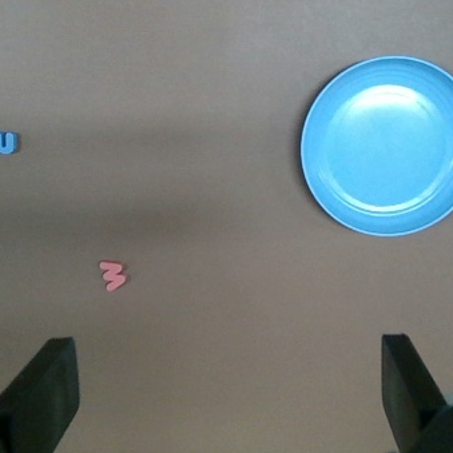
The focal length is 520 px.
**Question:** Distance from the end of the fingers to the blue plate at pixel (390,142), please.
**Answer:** 44.5cm

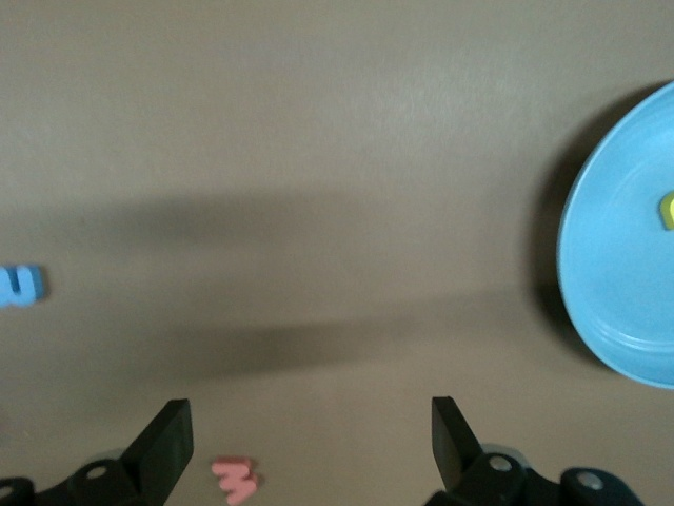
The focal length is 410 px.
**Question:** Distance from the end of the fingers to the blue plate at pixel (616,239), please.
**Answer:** 21.9cm

